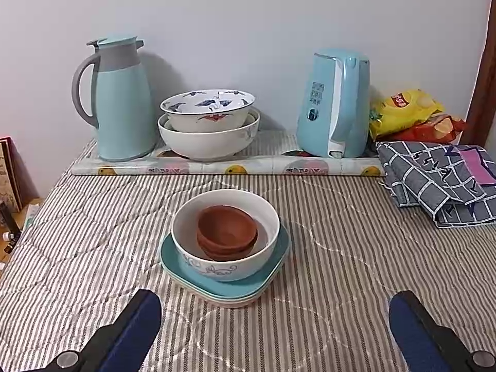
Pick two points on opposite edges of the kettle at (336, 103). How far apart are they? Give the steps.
Real span: about 12.7 cm
Edges: (302, 100), (368, 107)
Apparent span = sqrt((368 - 302)^2 + (107 - 100)^2) = 66 px
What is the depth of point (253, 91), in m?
0.67
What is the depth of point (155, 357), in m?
0.29
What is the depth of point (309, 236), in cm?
45.2
